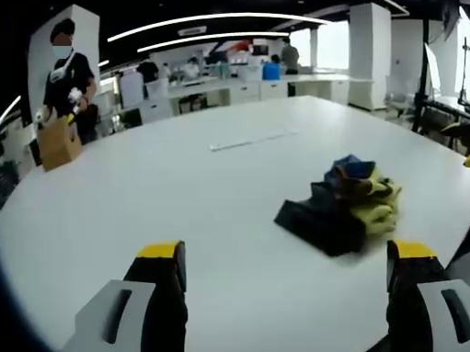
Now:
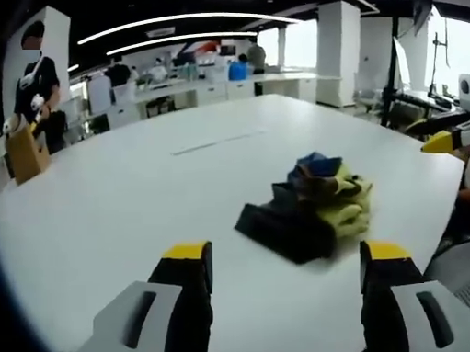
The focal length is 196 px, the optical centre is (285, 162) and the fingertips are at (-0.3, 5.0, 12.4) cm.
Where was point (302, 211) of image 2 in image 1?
[338, 208]
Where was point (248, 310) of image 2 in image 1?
[282, 296]
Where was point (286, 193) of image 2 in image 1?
[324, 192]
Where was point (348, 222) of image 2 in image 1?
[379, 221]
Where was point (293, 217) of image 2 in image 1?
[330, 214]
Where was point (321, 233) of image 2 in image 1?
[353, 230]
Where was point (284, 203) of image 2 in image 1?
[322, 201]
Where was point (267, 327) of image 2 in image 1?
[297, 313]
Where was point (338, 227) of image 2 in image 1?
[369, 224]
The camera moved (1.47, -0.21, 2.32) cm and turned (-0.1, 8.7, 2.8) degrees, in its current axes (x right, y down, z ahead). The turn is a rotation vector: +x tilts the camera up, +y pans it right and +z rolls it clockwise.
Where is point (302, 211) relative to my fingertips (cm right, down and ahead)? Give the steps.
In image 1: (338, 208)
Lens distortion: small
Corrected for the turn = (338, 208) rotated by (0.1, -8.7, -2.8) degrees = (309, 204)
Parallax in x = 309 - 302 = 7 px, too small to triangulate
Estimated depth ≈ 25.0 cm
Right of the camera ≈ 2.3 cm
Down from the camera ≈ 6.4 cm
Offset = (right, down, depth) - fingertips = (2.3, 6.4, 25.0) - (-0.3, 5.0, 12.4) = (2.6, 1.4, 12.6) cm
Between the fingers? no
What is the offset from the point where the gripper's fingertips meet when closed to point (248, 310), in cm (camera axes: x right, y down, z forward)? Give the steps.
In image 1: (282, 296)
Lens distortion: too large to triangulate
Estimated depth ≈ 16.2 cm
Right of the camera ≈ -3.9 cm
Down from the camera ≈ 15.8 cm
Offset = (right, down, depth) - fingertips = (-3.9, 15.8, 16.2) - (-0.3, 5.0, 12.4) = (-3.6, 10.8, 3.8) cm
Between the fingers? no
